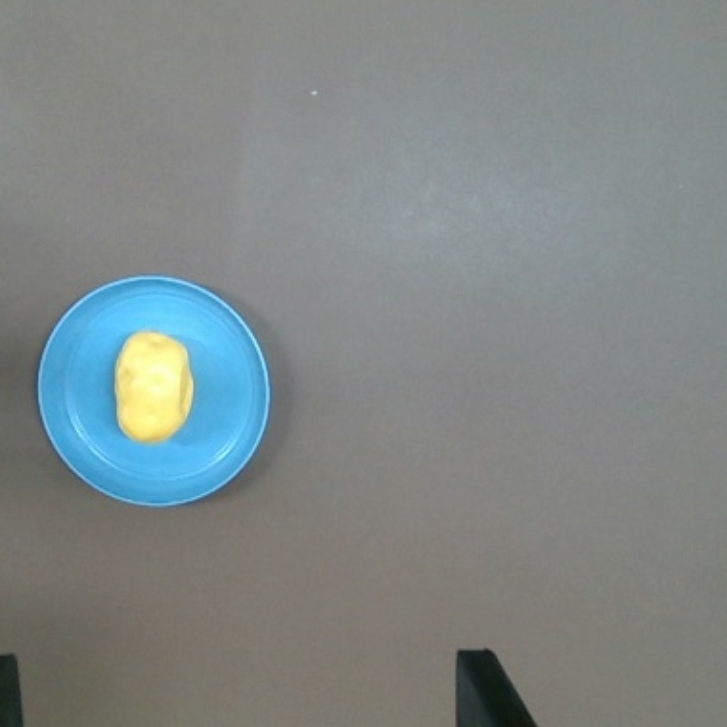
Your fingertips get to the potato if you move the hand 9.2 cm left, 1.7 cm up and 43.5 cm forward.
